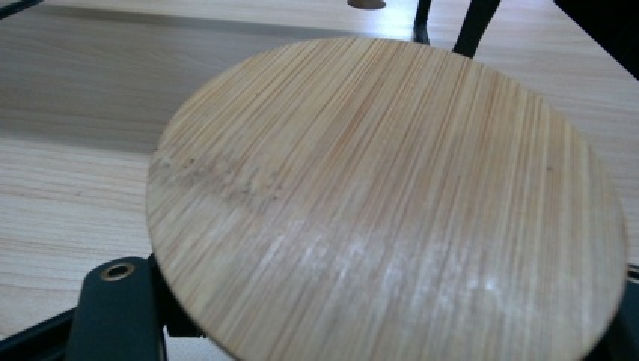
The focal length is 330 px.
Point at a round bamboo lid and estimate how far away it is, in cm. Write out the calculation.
Pixel: (385, 203)
Endpoints: (146, 199), (618, 199)
Apparent span = 618 - 146 = 472 px
True span ≈ 9.8 cm
Distance = focal length * true span / apparent span = 330 * 9.8 / 472 = 6.9 cm
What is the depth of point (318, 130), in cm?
7.9
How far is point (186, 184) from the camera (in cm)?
6.9
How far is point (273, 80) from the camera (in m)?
0.09
